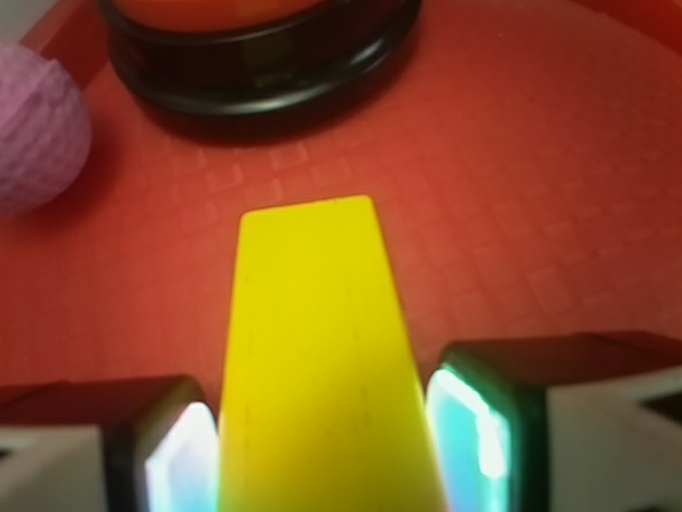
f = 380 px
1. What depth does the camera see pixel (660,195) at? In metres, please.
0.087
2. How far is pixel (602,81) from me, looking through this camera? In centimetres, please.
10.0
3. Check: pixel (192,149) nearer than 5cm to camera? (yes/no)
No.
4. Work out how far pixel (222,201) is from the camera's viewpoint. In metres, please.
0.092
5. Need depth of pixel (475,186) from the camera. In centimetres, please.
9.0
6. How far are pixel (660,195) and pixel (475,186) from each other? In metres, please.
0.045
